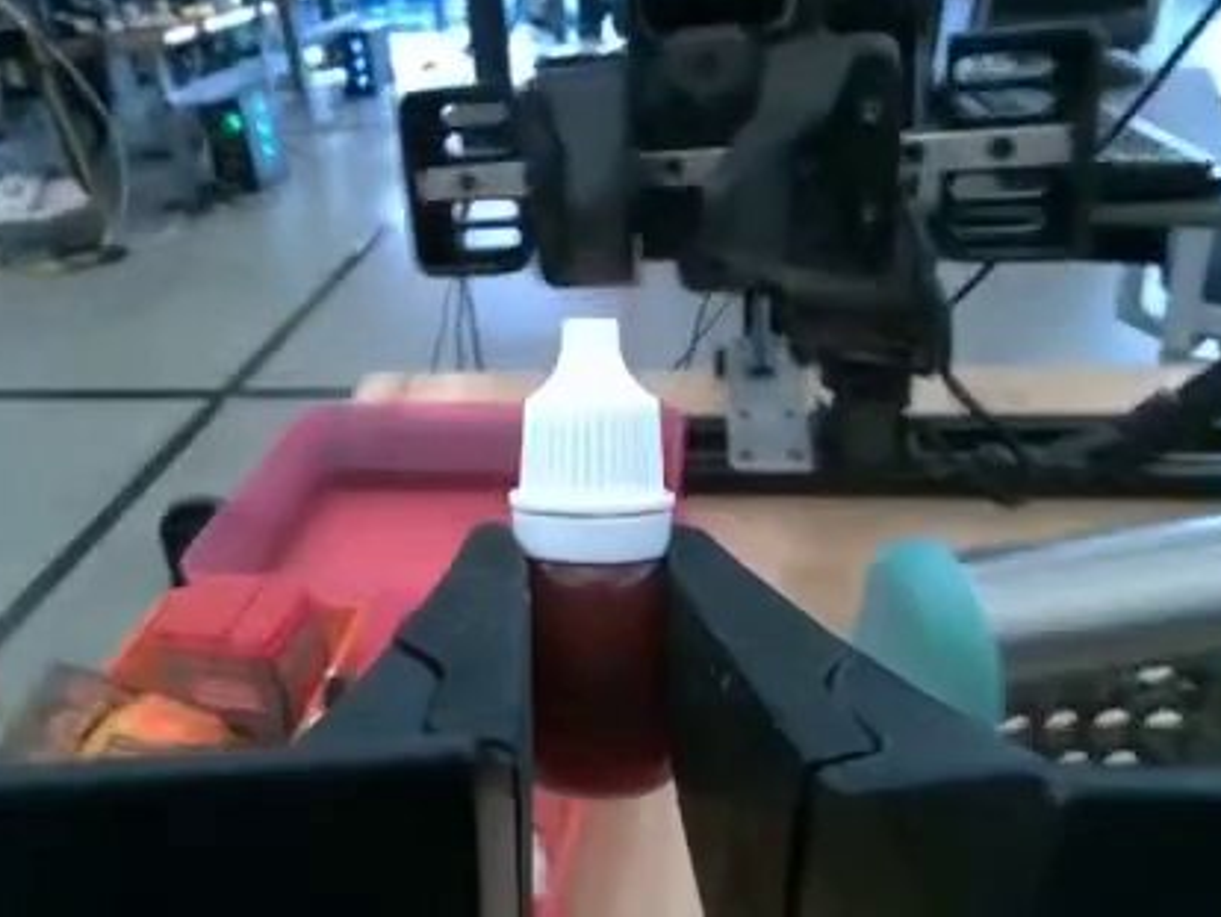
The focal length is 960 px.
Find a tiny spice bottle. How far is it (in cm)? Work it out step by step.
Position in the image: (594, 502)
Edge pixels: (592, 319), (592, 794)
Apparent span = 794 - 319 = 475 px
Real span ≈ 5.0 cm
Depth = focal length × real span / apparent span = 960 × 5.0 / 475 = 10.1 cm
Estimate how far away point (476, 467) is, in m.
0.632
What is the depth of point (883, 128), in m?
0.229
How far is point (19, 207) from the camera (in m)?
4.313
